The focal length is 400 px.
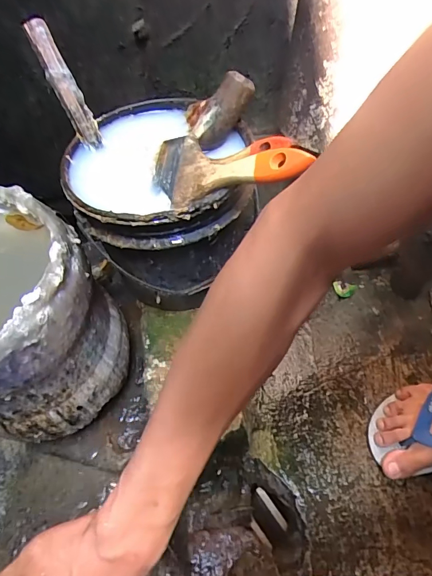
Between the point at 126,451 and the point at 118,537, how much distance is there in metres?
0.326

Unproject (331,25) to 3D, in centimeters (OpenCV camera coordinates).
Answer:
(11.2, -25.4, 38.7)

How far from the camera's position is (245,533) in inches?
17.38

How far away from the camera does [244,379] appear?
0.874 feet

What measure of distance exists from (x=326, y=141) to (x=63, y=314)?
358mm

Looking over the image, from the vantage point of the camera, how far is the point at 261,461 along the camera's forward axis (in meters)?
0.484

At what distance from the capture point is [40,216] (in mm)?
431

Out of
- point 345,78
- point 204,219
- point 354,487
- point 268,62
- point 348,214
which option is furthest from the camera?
point 268,62

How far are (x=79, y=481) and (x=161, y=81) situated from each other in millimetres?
529

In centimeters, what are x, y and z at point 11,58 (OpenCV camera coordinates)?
(-24.8, -27.9, 48.6)

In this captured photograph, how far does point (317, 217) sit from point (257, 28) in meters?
0.374

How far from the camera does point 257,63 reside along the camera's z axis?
522 millimetres

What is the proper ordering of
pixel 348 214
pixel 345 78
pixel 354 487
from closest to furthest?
1. pixel 348 214
2. pixel 345 78
3. pixel 354 487

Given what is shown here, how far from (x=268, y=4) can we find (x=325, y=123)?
0.157m

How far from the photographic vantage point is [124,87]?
1.714 feet

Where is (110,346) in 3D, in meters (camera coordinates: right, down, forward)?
(-0.139, 0.077, 0.529)

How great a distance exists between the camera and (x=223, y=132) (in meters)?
0.423

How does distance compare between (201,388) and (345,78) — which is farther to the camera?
(345,78)

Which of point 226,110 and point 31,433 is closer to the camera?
point 226,110

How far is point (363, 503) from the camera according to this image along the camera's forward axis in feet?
1.504

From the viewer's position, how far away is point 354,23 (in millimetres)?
397

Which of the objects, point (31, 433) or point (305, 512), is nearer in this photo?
point (305, 512)

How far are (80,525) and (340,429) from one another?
13.06 inches
